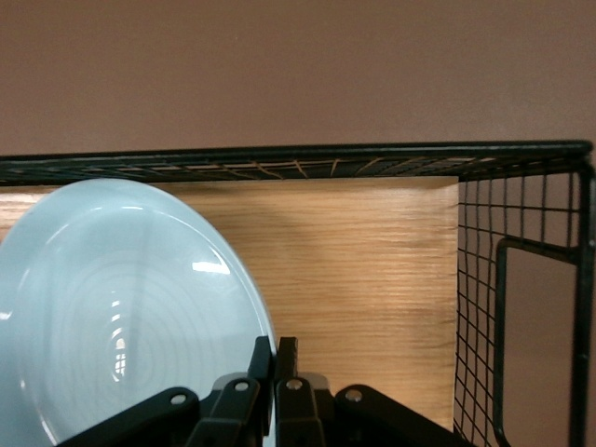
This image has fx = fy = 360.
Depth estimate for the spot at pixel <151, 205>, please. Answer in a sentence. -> In this image, the depth of the spot at pixel <151, 205> is roughly 0.19 meters.
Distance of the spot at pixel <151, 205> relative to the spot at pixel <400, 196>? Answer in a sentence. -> The segment joining the spot at pixel <400, 196> and the spot at pixel <151, 205> has a length of 0.13 meters.
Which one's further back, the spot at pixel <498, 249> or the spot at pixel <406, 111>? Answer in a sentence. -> From the camera's viewpoint, the farther of the spot at pixel <498, 249> and the spot at pixel <406, 111> is the spot at pixel <406, 111>.
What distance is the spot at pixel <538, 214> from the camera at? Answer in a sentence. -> The distance from the camera to the spot at pixel <538, 214> is 0.34 meters.
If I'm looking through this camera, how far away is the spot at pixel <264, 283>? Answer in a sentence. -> The camera sees the spot at pixel <264, 283> at a depth of 0.20 meters.
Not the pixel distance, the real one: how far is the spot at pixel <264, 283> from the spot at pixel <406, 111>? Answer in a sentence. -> The distance from the spot at pixel <264, 283> to the spot at pixel <406, 111> is 0.23 meters.
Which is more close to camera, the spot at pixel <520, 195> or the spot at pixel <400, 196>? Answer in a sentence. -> Comparing the spot at pixel <520, 195> with the spot at pixel <400, 196>, the nearer to the camera is the spot at pixel <400, 196>.
